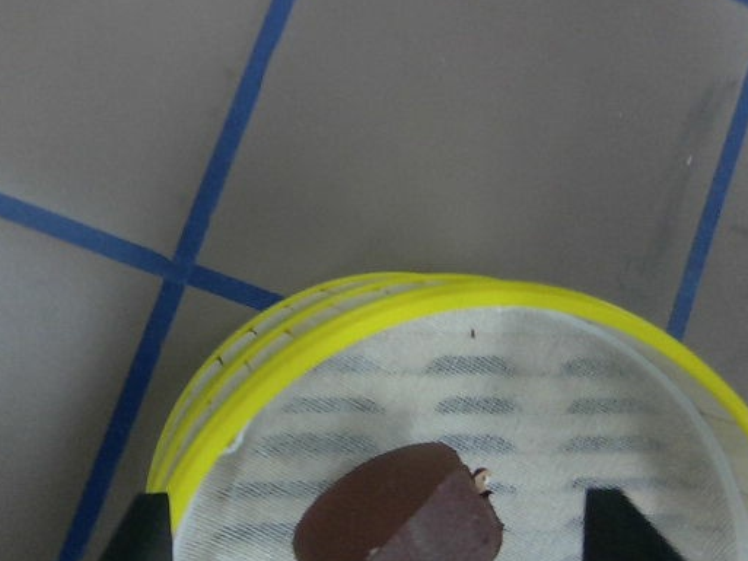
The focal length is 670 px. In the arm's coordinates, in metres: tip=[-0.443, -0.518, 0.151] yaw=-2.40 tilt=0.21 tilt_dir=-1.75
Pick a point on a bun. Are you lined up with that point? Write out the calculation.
Bun: at (403, 532)
Spot straight below the gripper: (322, 439)
Offset right in the picture ≈ 0.018 m
Offset up in the picture ≈ -0.020 m
Picture right, in the arm's axes = (cos(yaw), sin(yaw)) = (cos(-2.40), sin(-2.40)) = (-0.737, -0.675)
Picture up, in the arm's axes = (-sin(yaw), cos(yaw)) = (0.675, -0.737)
Move = offset right × picture right + offset up × picture up = 0.018 × (-0.737, -0.675) + (-0.020) × (0.675, -0.737) = (-0.027, 0.003) m
Goal = tip + move = (-0.443, -0.518) + (-0.027, 0.003) = (-0.470, -0.515) m
Distance to move = √((-0.027)² + 0.003²) = 0.027 m
Lined up (within 0.02 m)? 0.027 ≥ 0.02, so no
